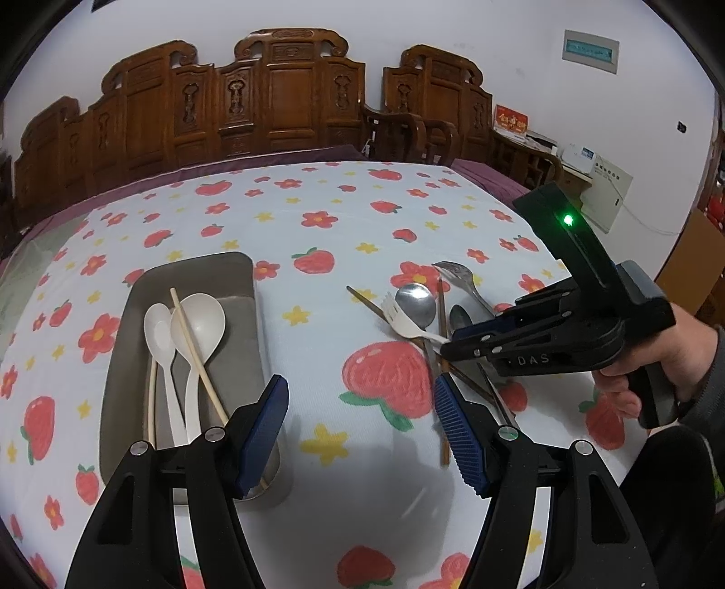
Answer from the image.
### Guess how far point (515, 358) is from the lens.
0.14 m

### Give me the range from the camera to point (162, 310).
0.21 m

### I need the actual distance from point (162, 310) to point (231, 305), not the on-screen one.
0.07 m

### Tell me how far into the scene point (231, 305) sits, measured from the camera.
0.26 m

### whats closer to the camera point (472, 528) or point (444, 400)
Point (444, 400)

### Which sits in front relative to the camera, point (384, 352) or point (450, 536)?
Point (450, 536)

